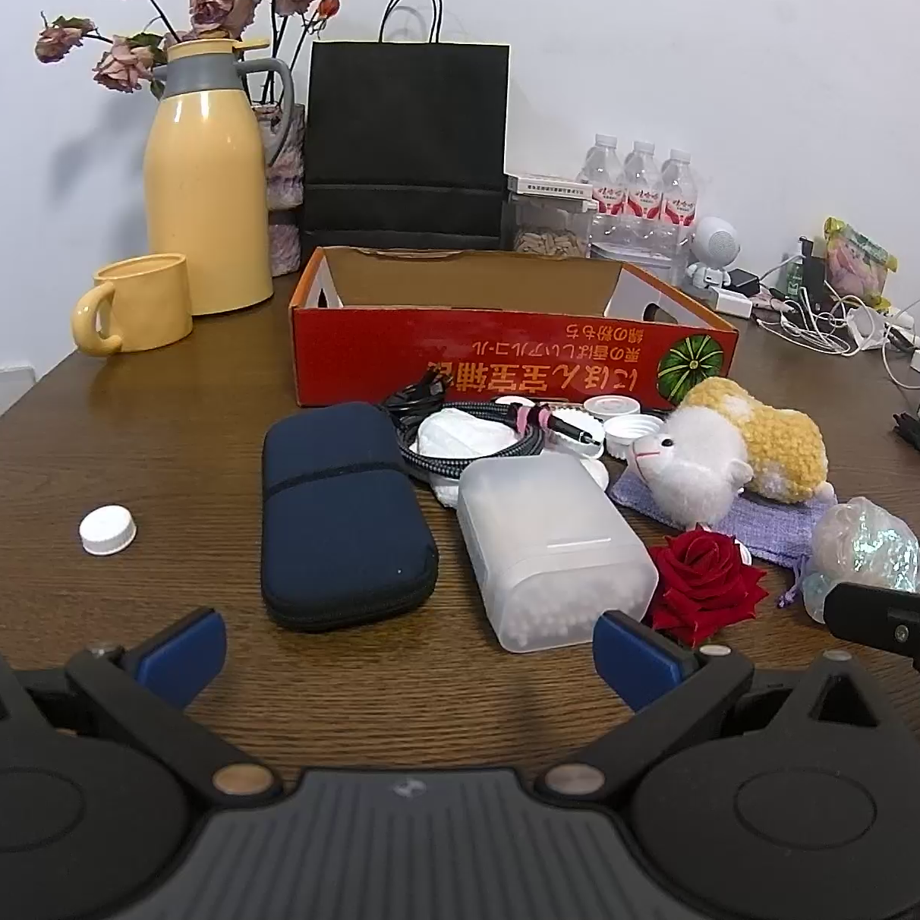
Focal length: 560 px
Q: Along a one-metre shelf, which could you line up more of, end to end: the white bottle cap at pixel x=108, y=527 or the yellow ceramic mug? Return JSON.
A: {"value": "the white bottle cap"}
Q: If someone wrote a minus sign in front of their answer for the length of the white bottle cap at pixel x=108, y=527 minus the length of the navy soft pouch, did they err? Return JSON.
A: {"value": "no"}
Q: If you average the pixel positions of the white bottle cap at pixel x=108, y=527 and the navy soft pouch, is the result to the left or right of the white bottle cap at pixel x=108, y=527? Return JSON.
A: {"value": "right"}
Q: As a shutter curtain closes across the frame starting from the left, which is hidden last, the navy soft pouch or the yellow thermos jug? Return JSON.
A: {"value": "the navy soft pouch"}
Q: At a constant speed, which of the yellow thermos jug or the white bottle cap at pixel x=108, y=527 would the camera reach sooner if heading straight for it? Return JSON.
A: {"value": "the white bottle cap"}
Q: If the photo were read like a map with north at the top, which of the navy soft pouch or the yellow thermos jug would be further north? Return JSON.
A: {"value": "the yellow thermos jug"}
